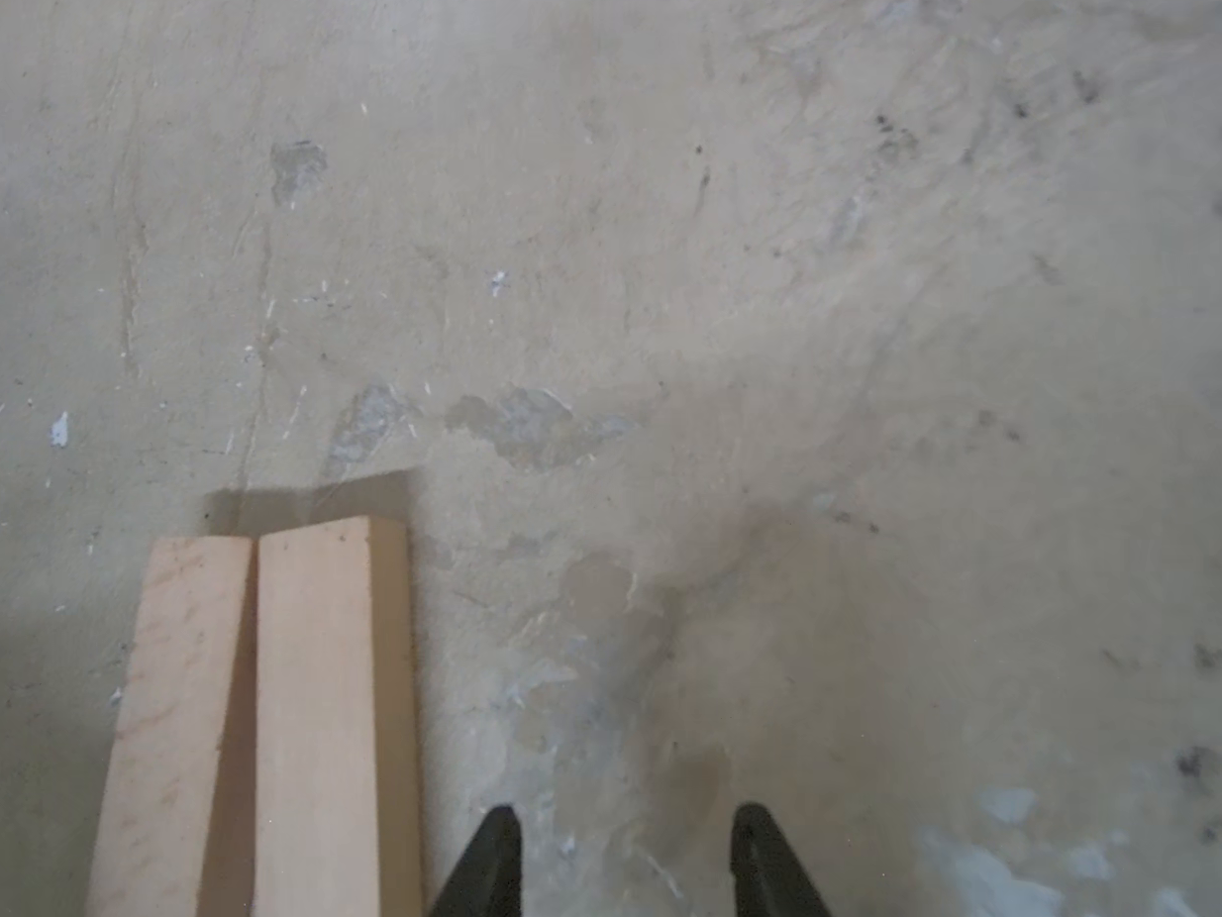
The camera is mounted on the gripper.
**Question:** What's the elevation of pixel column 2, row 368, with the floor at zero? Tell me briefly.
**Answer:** It's 0.0 centimeters up.

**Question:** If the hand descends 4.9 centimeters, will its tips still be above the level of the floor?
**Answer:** No

